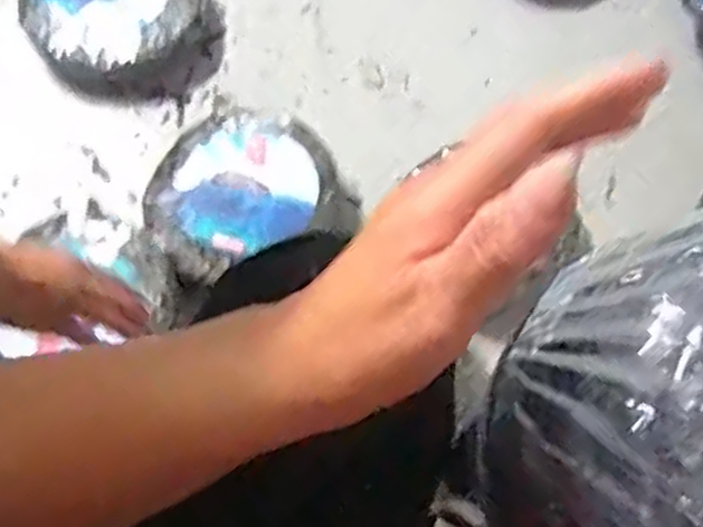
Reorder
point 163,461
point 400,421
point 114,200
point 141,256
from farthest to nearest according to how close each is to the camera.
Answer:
1. point 114,200
2. point 141,256
3. point 400,421
4. point 163,461

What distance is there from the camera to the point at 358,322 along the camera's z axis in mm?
290

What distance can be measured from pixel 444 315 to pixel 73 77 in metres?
0.896

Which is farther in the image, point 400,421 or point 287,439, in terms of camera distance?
point 400,421

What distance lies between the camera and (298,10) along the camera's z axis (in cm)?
111.7

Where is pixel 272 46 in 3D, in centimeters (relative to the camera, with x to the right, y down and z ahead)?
(-10.0, -28.1, 110.0)

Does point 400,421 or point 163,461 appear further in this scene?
point 400,421

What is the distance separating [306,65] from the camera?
1083mm

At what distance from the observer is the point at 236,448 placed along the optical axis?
333mm

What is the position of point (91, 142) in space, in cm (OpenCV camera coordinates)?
(-30.9, -14.6, 104.6)

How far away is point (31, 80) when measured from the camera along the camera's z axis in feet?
3.516

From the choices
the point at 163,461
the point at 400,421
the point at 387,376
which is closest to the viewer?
the point at 387,376

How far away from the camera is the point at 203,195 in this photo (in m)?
0.953

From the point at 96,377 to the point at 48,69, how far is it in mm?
841

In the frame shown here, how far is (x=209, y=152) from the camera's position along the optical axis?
0.977m

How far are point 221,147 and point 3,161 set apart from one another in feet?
0.875

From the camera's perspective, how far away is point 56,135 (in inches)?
41.23

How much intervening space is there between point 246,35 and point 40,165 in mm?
304

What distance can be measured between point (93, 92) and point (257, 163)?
10.10 inches

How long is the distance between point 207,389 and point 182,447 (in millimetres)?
24

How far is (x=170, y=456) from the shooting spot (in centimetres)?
32.3

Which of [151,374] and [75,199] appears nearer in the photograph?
[151,374]

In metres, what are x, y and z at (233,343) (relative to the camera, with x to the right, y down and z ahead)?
(-0.044, 0.030, 0.323)
